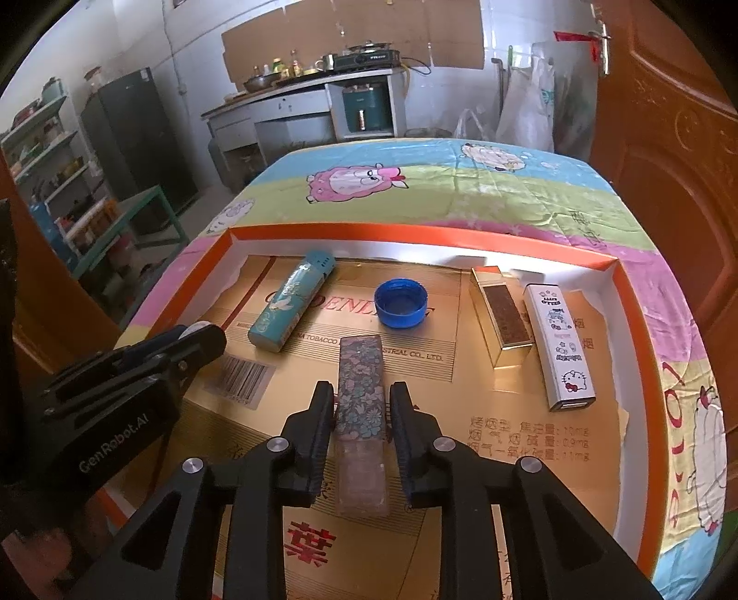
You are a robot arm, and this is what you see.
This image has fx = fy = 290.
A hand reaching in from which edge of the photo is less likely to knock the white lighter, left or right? left
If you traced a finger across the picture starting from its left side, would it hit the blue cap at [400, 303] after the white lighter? no
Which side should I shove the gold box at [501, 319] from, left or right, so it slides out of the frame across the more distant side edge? right
